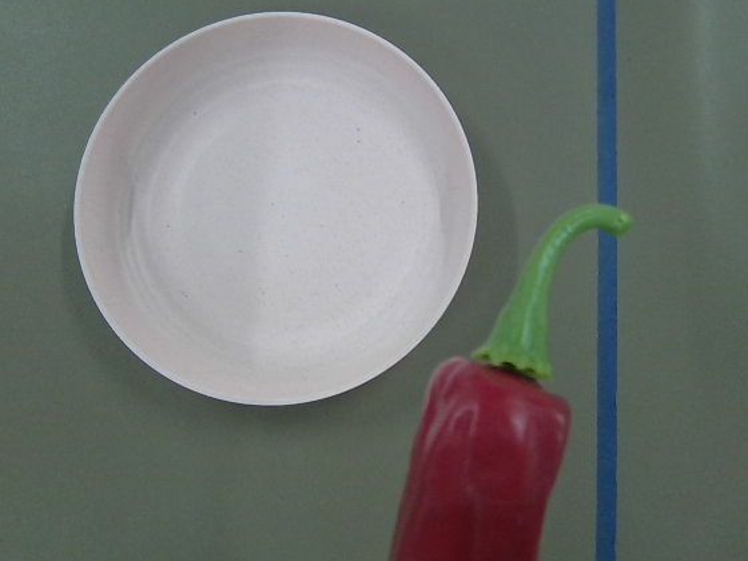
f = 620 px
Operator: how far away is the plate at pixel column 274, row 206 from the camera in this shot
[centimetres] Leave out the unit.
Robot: 33.1
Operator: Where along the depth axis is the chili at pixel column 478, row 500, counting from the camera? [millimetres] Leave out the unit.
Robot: 119
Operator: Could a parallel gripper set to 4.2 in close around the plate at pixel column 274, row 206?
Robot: No
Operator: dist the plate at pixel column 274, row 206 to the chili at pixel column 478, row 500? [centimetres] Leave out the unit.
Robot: 24.4
